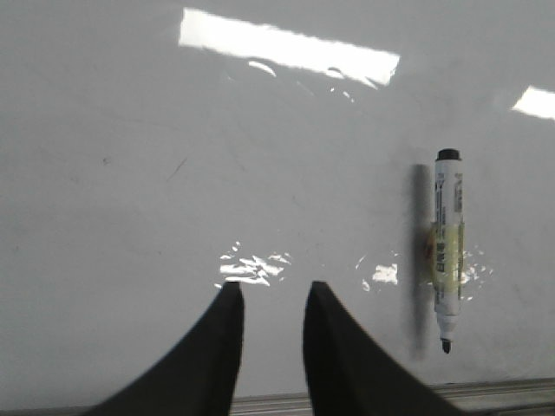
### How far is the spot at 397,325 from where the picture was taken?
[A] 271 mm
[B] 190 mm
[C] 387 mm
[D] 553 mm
[A] 271 mm

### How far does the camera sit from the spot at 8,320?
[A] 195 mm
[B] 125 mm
[A] 195 mm

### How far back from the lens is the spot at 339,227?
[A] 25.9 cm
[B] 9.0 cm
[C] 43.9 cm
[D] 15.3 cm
[A] 25.9 cm

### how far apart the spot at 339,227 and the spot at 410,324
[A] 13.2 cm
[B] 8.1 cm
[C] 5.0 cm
[B] 8.1 cm

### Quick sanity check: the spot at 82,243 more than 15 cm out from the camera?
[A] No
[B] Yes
[B] Yes

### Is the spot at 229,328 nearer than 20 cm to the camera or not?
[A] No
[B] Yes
[B] Yes

